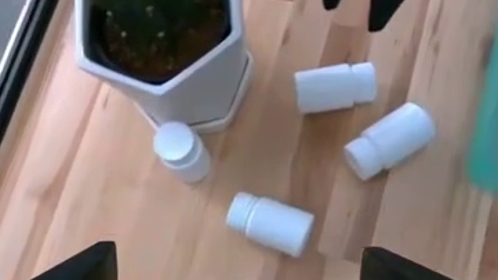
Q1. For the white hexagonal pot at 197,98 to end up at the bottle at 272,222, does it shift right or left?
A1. right

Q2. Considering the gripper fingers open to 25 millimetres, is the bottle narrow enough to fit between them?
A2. no

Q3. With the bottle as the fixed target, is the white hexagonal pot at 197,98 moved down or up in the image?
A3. down

